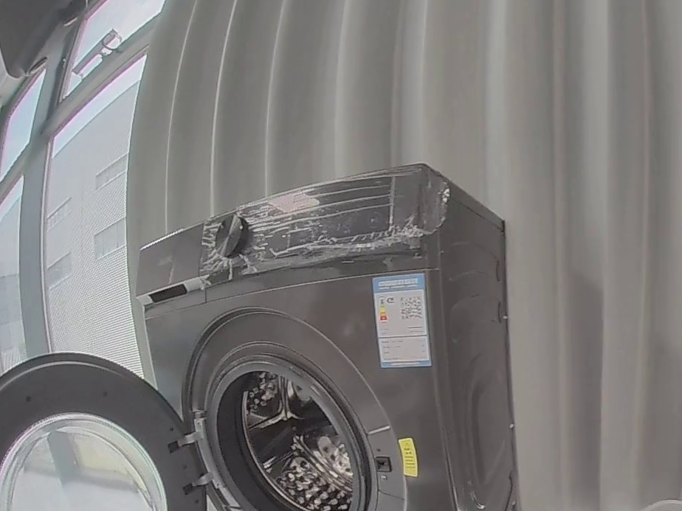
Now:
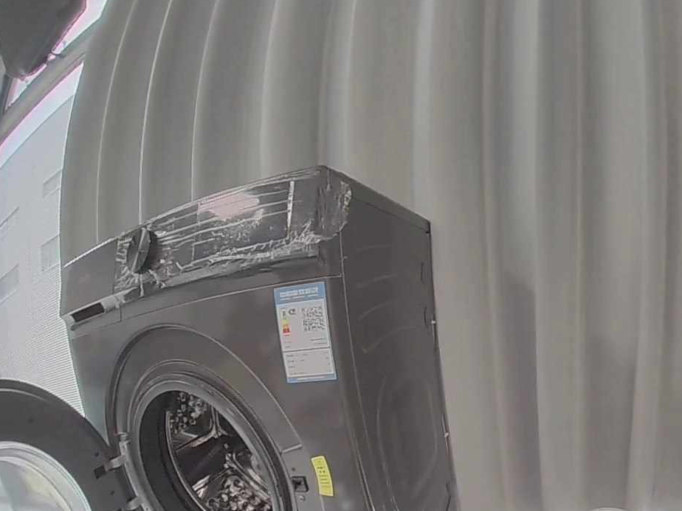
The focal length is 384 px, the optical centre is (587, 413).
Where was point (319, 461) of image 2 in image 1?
[407, 442]
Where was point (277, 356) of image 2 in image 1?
[371, 342]
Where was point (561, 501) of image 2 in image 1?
[616, 497]
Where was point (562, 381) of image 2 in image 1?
[624, 379]
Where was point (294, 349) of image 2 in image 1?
[389, 336]
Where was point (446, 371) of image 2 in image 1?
[515, 365]
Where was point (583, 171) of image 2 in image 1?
[650, 176]
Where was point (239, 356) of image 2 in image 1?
[332, 340]
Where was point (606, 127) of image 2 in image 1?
[672, 133]
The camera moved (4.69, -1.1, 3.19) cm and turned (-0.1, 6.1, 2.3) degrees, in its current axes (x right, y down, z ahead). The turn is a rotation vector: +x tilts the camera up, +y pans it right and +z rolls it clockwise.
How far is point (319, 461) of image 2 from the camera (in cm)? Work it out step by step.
Same point in image 1: (407, 442)
Lens distortion: too large to triangulate
Depth ≈ 41.1 cm
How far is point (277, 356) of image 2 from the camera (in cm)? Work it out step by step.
Same point in image 1: (371, 342)
Lens distortion: too large to triangulate
Depth ≈ 36.6 cm
